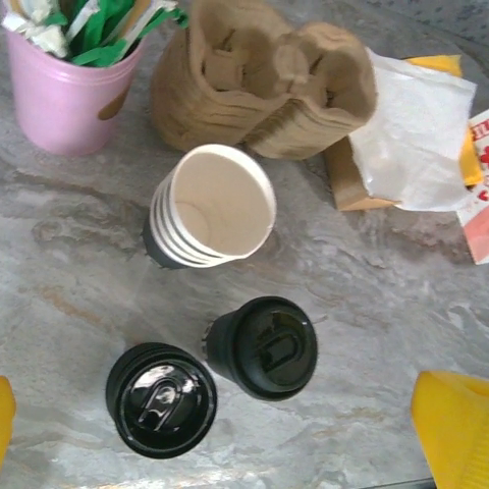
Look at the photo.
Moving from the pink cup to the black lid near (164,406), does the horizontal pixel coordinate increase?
yes
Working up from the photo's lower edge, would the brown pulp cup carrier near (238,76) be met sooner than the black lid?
no
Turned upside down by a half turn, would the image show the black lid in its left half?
no
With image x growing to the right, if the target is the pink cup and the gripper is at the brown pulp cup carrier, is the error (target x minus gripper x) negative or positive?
negative
